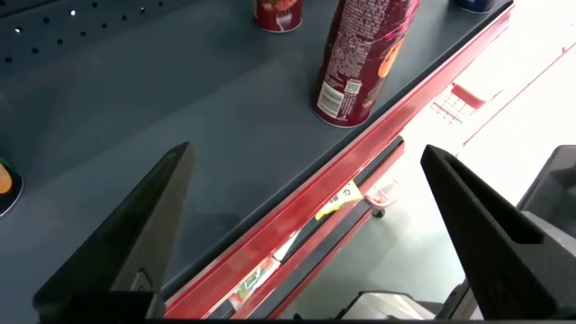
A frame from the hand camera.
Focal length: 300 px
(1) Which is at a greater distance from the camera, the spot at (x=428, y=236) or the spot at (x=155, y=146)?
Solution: The spot at (x=428, y=236).
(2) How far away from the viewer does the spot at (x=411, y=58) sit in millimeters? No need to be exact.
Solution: About 369 mm.
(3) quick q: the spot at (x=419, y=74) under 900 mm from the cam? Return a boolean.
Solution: True
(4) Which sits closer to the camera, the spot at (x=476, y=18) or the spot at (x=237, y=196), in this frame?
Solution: The spot at (x=237, y=196).
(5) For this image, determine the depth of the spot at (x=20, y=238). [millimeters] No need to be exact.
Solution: About 215 mm.
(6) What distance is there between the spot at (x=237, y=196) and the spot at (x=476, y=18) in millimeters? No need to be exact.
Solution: About 453 mm.
